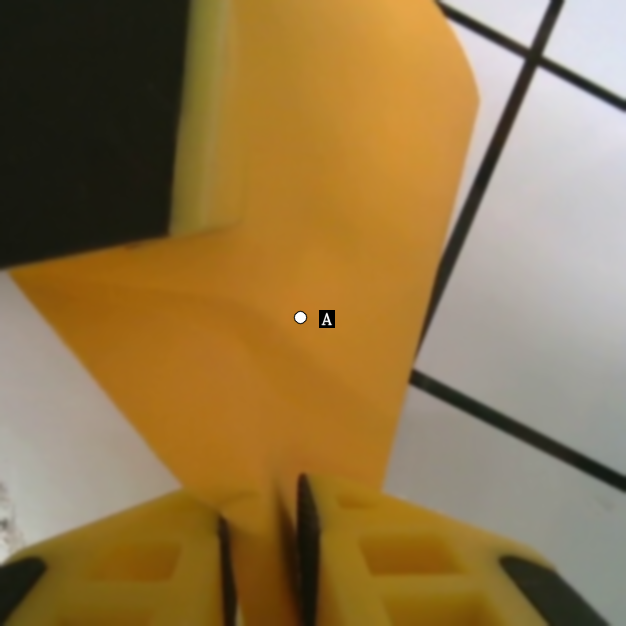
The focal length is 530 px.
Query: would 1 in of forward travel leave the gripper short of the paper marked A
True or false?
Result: true
